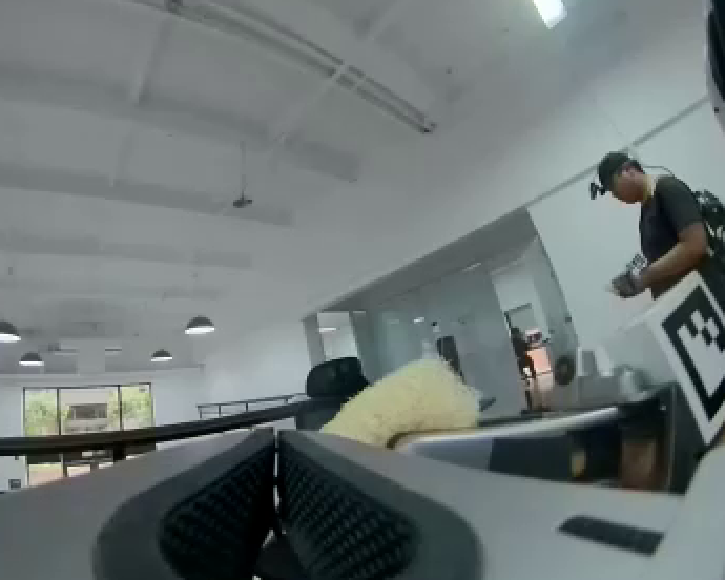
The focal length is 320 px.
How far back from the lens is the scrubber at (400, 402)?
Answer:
0.16 m
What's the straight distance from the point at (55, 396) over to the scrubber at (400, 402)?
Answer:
7.91 m
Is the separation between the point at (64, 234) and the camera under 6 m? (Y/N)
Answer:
Y
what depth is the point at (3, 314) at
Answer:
3.64 m
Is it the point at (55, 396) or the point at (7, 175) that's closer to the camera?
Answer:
the point at (7, 175)
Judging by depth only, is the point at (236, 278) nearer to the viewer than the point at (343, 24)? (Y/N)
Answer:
N
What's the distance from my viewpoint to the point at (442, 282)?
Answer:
5.48 m
